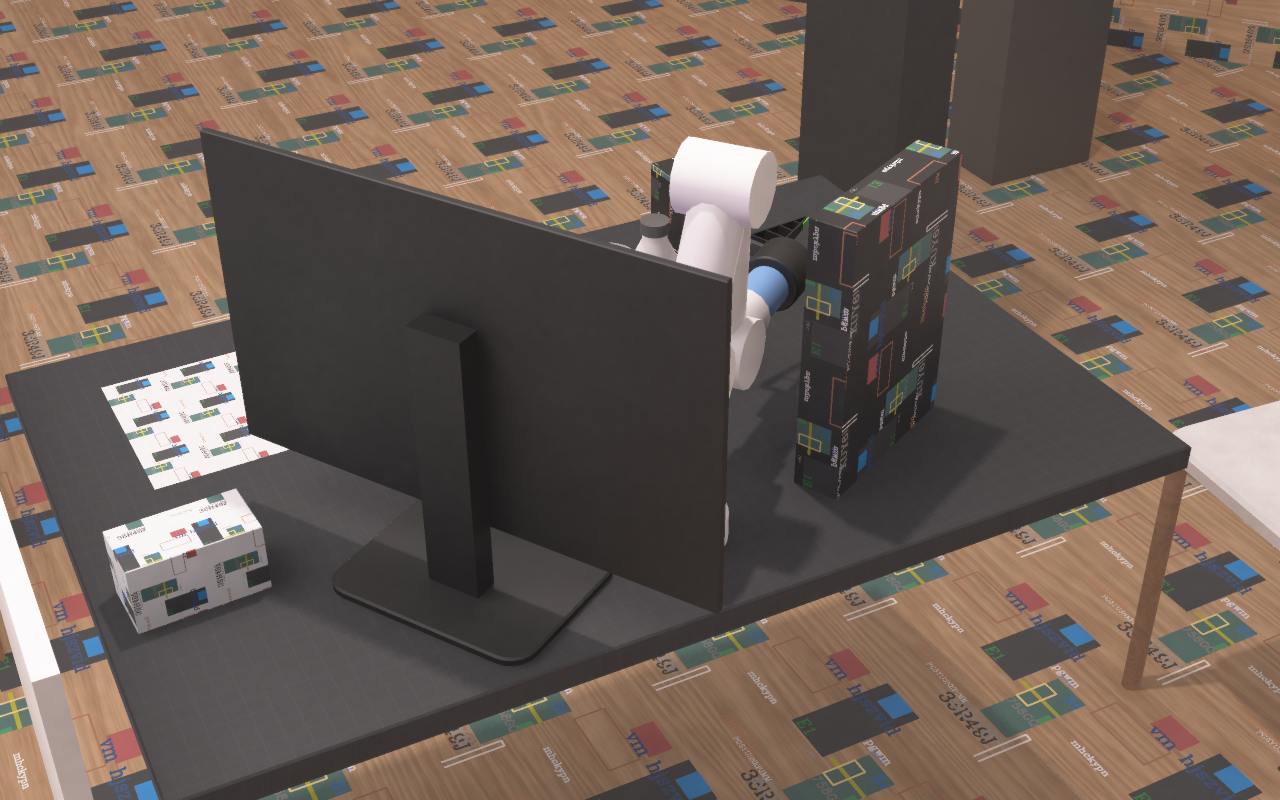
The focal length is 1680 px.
Relative to the camera, the monitor at <480, 393> sits at a depth of 1.41 meters.
Looking at the box at <187, 560> and the spot at <655, 277>, the camera sits closer to the spot at <655, 277>.
Looking through the camera, the spot at <59, 390> is about 1.82 meters away.
Taking the spot at <470, 728> as the reference, the spot at <133, 273> is farther away by 1.14 meters.
Taking depth into account, the spot at <470, 728> and the box at <187, 560> are 1.09 meters apart.
The depth of the spot at <809, 350> is 1.58 meters.
The distance between the camera and the spot at <143, 334> comes out to 3.44 meters.
